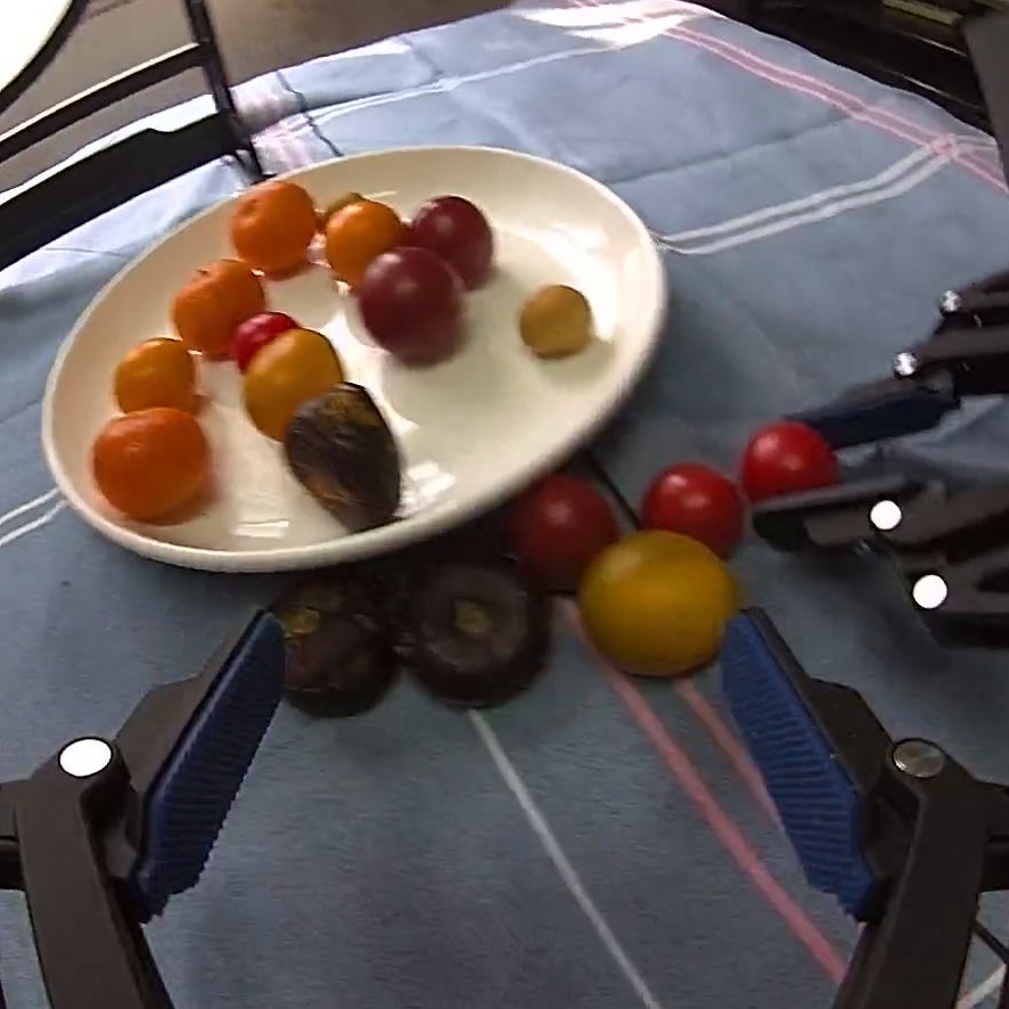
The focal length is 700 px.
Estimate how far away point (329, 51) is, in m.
1.006
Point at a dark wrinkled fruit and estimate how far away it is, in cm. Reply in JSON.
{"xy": [343, 457], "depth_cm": 18.6}
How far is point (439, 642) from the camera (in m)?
0.174
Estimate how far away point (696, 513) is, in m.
0.189
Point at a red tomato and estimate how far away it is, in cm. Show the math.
Pixel: (691, 498)
Edge pixels: (649, 487), (743, 522)
Size in the image = √((743 − 649)² + (522 − 487)²) = 100 px
True size ≈ 2.9 cm
Depth = focal length × true size ÷ size in the image = 700 × 2.9 ÷ 100 = 20.3 cm
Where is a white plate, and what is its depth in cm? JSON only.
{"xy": [483, 421], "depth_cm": 24.2}
